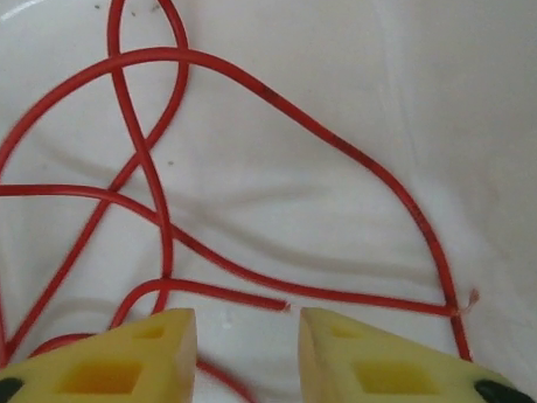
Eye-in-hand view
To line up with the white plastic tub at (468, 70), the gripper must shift right.
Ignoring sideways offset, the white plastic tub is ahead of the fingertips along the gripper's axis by 4.2 centimetres.
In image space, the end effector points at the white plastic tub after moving up.
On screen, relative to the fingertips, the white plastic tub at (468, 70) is higher.
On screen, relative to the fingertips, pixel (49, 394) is lower.
